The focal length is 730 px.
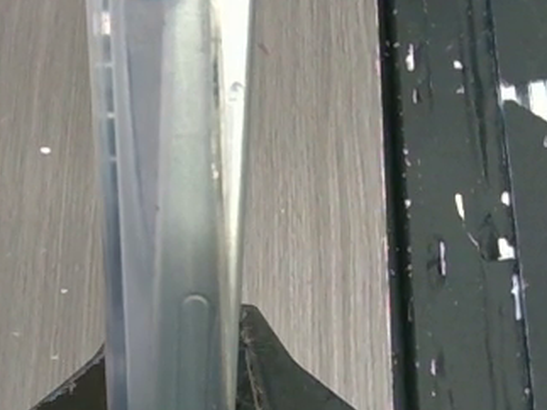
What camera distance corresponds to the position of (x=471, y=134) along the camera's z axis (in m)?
0.44

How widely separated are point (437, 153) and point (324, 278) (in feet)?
0.33

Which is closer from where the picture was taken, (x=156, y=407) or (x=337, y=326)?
(x=156, y=407)

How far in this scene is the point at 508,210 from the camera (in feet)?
1.39

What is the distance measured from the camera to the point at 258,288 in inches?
15.39

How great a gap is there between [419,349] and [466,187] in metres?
0.10

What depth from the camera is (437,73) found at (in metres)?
0.45

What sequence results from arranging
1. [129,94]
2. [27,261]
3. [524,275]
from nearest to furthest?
[129,94] → [27,261] → [524,275]

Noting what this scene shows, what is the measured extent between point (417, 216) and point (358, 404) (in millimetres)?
109

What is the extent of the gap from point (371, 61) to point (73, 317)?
228 mm

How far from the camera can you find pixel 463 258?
1.349 ft

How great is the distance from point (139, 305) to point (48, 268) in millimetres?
336

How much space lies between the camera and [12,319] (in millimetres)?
368

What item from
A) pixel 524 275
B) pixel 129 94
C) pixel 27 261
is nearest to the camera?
pixel 129 94

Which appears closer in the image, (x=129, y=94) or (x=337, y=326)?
(x=129, y=94)

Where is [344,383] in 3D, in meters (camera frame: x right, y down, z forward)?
(0.036, 0.093, 0.381)

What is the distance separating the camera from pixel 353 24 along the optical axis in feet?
1.48

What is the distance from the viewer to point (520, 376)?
1.289 ft

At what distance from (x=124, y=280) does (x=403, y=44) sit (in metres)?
0.41

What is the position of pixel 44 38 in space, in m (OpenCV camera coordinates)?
(-0.135, -0.098, 0.422)

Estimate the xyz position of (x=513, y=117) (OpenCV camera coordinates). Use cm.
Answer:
(13.8, -5.0, 43.9)

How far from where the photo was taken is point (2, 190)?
1.277 ft

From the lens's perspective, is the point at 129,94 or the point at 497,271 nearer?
the point at 129,94
